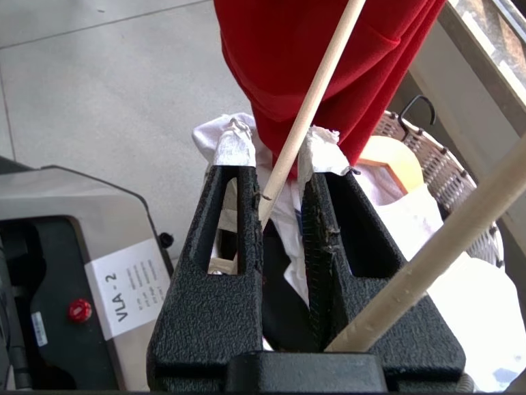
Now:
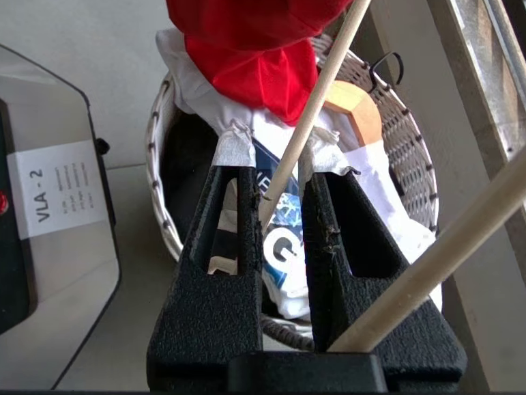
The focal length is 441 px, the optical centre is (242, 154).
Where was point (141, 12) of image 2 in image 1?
[185, 106]
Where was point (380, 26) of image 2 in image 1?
[411, 66]
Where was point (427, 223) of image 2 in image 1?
[493, 259]
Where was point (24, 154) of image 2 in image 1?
[99, 261]
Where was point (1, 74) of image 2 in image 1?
[71, 194]
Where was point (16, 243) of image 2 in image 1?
[102, 344]
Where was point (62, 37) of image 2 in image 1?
[120, 144]
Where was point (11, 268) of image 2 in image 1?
[101, 369]
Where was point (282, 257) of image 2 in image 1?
hidden
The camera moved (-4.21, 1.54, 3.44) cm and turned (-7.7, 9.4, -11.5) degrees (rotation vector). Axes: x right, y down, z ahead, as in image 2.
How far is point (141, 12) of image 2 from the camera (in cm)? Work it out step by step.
Same point in image 1: (185, 106)
Lens distortion: small
Corrected for the turn = (185, 106) rotated by (7.7, -9.4, 11.5) degrees = (125, 24)
Disparity in x = 125 - 141 = -16 px
Pixels from centre = 125 - 242 = -117 px
Depth = (focal length × move right - pixels from centre × move ahead) / disparity = (441 × (-4.21) - (-117) × 3.44) / (-16) = (-1856.61 - (-402.48)) / (-16) = -1454.13 / (-16) = 90.9 cm
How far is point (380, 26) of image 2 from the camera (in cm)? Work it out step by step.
Same point in image 1: (411, 66)
Lens distortion: small
Corrected for the turn = (411, 66) rotated by (7.7, -9.4, 11.5) degrees = (356, 37)
Disparity in x = 356 - 380 = -24 px
Pixels from centre = 356 - 242 = 114 px
Depth = (focal length × move right - pixels from centre × move ahead) / disparity = (441 × (-4.21) - 114 × 3.44) / (-24) = (-1856.61 - 392.16) / (-24) = -2248.77 / (-24) = 93.7 cm
